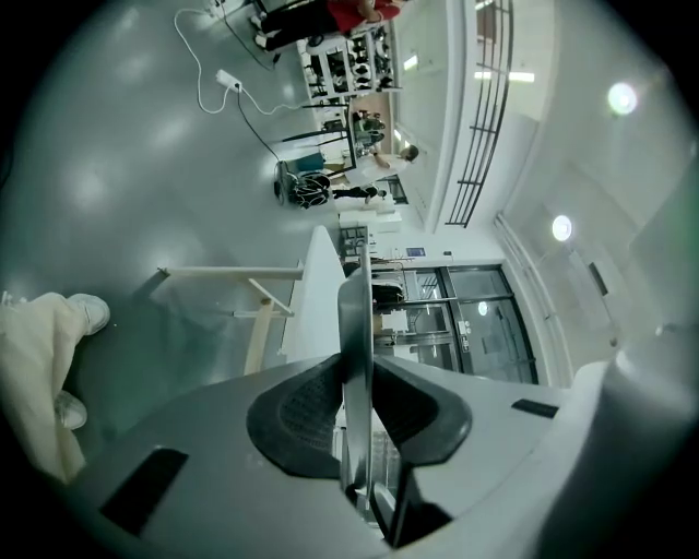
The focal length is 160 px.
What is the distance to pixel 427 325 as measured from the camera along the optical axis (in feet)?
10.315

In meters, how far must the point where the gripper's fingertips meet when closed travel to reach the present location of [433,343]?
3.451

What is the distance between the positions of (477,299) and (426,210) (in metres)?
2.472

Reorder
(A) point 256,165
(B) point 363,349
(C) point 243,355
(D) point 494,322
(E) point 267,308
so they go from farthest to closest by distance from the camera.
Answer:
(D) point 494,322 > (A) point 256,165 > (C) point 243,355 > (E) point 267,308 > (B) point 363,349

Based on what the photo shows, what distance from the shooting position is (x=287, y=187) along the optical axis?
4.970 feet

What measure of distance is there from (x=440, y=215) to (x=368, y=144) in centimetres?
269.1

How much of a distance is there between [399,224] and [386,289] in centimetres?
190.8

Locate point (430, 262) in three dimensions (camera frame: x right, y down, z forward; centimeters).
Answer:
(180.6, -36.9, 362.1)

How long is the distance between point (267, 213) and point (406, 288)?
3155 millimetres

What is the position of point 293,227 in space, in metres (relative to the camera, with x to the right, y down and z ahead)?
(-0.631, -0.537, 1.646)

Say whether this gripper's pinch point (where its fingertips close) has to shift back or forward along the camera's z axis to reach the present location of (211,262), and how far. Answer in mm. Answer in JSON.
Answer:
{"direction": "forward", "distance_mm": 582}

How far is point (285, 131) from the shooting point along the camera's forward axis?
1392 millimetres

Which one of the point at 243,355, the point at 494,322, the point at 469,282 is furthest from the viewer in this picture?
the point at 469,282

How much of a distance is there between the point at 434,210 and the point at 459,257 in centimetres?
127.3

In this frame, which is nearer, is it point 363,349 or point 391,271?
point 363,349

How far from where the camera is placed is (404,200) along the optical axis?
4.740 metres

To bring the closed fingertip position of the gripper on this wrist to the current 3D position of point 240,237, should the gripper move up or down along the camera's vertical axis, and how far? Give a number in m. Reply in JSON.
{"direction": "up", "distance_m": 0.313}

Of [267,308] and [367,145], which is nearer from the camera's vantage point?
[267,308]

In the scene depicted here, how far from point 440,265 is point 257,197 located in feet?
12.666

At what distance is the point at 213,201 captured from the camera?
2.253 feet

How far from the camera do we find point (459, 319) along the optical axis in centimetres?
305.3

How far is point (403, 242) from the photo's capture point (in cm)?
393.2

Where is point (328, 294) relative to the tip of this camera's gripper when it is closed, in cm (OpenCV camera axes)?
(-6.7, -1.6, 27.8)

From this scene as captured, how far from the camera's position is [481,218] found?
3.667m

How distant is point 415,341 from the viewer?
9.888 ft

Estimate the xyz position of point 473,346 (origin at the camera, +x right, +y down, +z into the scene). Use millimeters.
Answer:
(2399, 1365, 2731)

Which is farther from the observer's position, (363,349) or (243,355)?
(243,355)
